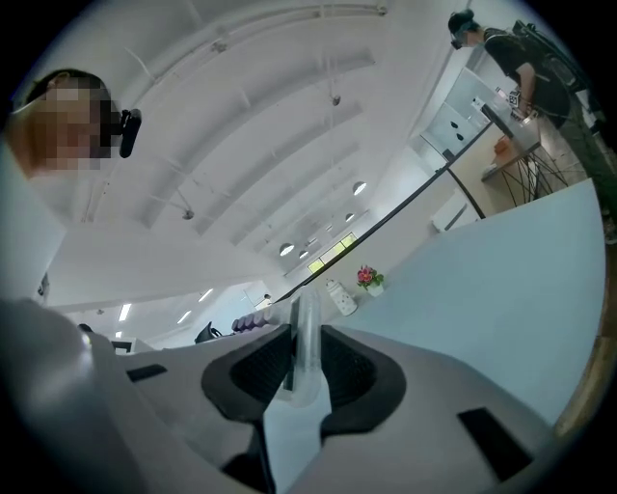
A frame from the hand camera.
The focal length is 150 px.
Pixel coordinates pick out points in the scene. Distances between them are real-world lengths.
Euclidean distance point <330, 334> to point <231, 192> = 3.64 metres.
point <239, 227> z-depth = 3.96 metres.
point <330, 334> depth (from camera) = 0.09 metres.
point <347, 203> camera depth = 6.30 metres.
